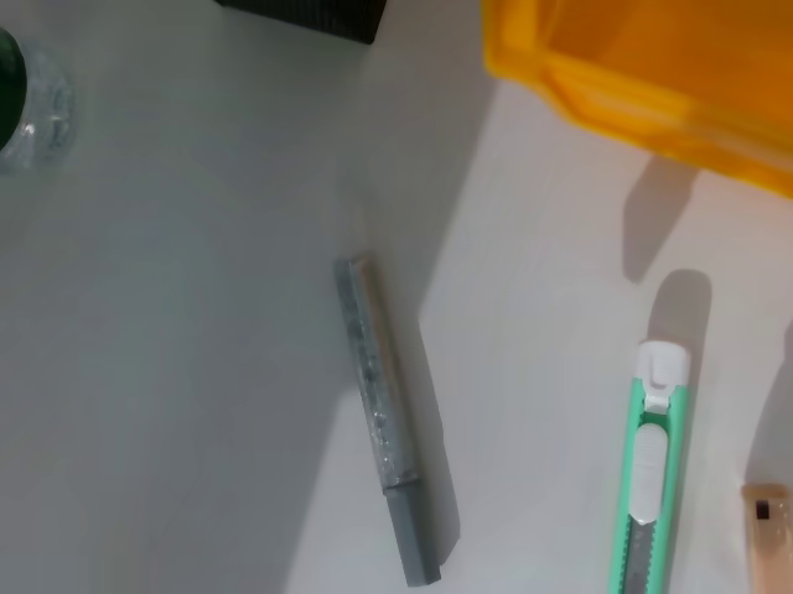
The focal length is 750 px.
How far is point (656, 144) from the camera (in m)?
0.201
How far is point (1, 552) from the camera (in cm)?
32.5
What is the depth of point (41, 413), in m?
0.321
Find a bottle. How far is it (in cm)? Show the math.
Location: (37, 93)
Edges: (37, 46), (37, 167)
Apparent span = 167 - 46 = 121 px
Actual span ~ 5.0 cm
Depth = focal length * actual span / apparent span = 750 * 5.0 / 121 = 31.0 cm
